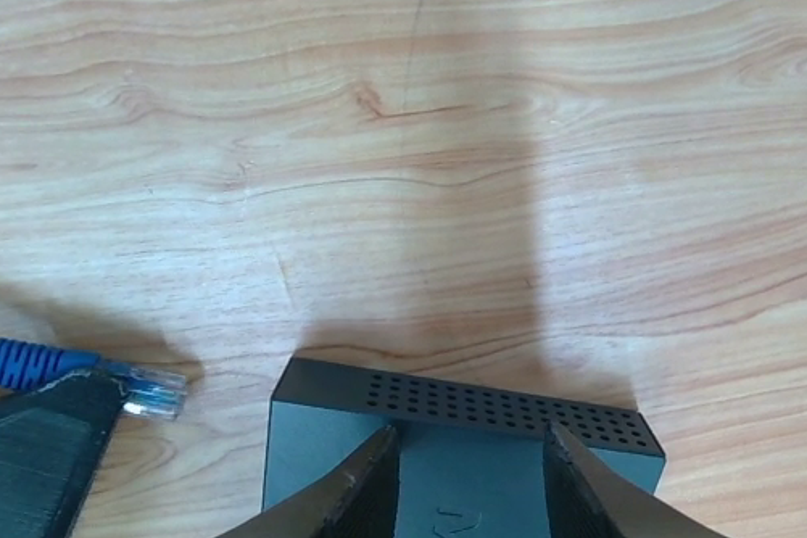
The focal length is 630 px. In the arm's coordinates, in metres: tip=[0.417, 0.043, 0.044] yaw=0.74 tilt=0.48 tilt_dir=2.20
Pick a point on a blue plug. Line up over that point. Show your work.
Blue plug: pixel (21, 366)
Going straight down, the gripper lands at: (468, 432)
Offset right in the image ≈ -0.109 m
Offset up in the image ≈ 0.017 m
Image right, in the arm's axes = (cos(yaw), sin(yaw)) = (cos(0.74), sin(0.74)) = (0.738, 0.674)
Image up, in the arm's axes = (-sin(yaw), cos(yaw)) = (-0.674, 0.738)
Move = offset right × image right + offset up × image up = -0.109 × (0.738, 0.674) + 0.017 × (-0.674, 0.738) = (-0.092, -0.061) m
Target = tip + move = (0.417, 0.043) + (-0.092, -0.061) = (0.325, -0.018) m
Length of the move = √((-0.092)² + (-0.061)²) = 0.110 m
Lined up before moving (within 0.02 m)? 0.110 ≥ 0.02, so no
